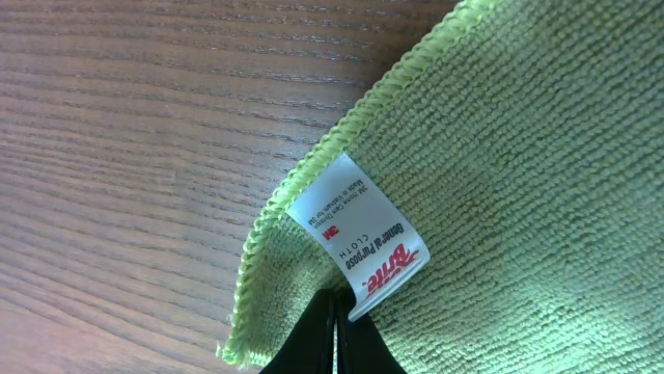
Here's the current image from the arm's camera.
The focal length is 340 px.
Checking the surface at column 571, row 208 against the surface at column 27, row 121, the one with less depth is the surface at column 571, row 208.
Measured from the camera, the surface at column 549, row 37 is 2.4 in away.
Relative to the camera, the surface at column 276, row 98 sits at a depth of 3.2 in.
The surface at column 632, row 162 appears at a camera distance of 2.5 in.
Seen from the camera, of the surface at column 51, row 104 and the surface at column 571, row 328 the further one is the surface at column 51, row 104.
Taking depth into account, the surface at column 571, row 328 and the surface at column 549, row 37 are 2.5 in apart.
